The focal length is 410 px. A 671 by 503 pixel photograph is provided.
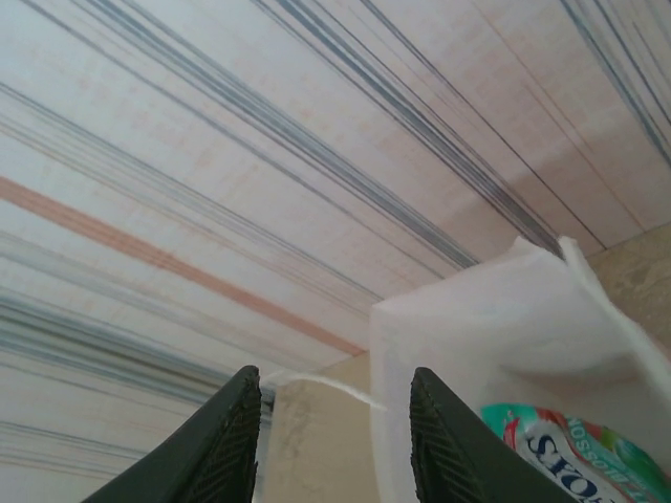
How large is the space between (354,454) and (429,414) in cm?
57.7

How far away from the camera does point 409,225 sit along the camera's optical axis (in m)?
0.448

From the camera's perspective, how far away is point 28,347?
0.643 m

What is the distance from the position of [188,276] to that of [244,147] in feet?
0.786

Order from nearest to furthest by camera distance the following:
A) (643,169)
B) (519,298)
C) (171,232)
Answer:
(519,298) < (643,169) < (171,232)

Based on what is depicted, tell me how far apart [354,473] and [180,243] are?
15.61 inches

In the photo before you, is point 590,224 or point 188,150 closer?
point 188,150

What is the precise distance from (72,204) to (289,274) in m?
0.257

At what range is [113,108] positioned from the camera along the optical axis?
0.355 m

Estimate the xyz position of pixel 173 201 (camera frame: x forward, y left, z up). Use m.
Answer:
(0.441, 0.171, 0.051)

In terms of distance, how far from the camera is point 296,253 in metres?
0.496

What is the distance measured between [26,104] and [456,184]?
15.47 inches

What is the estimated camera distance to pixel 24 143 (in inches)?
15.31

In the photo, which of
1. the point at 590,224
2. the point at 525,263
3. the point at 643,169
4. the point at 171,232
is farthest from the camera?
the point at 171,232

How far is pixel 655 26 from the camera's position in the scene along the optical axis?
279 millimetres

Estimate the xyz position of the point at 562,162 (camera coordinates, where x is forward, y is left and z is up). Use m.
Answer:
(0.370, -0.207, 0.078)

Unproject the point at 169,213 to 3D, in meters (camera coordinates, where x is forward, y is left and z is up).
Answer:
(0.454, 0.181, 0.039)

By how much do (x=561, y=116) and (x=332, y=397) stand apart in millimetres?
539

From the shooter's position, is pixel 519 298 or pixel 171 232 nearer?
pixel 519 298

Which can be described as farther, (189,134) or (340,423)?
(340,423)

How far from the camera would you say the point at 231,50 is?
0.311 m

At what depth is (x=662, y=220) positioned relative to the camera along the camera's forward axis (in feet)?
1.358

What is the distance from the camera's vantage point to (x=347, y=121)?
35.2cm
